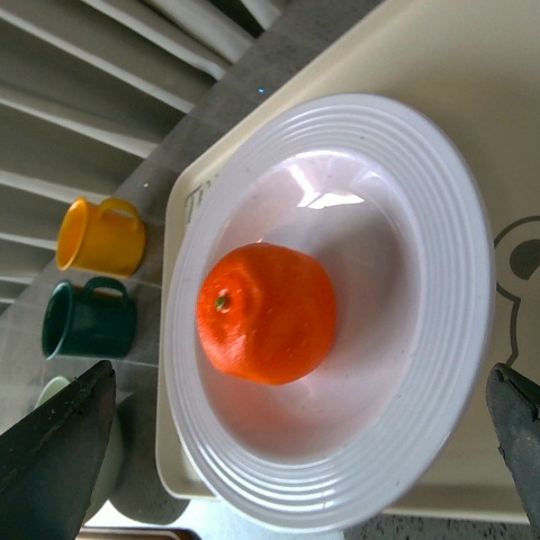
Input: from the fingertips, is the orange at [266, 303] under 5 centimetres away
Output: No.
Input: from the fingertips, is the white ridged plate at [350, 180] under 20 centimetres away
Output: Yes.
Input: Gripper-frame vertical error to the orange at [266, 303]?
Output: Down 4.6 centimetres.
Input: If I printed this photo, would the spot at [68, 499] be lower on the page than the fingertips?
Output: Yes.
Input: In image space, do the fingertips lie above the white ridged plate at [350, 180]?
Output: No.
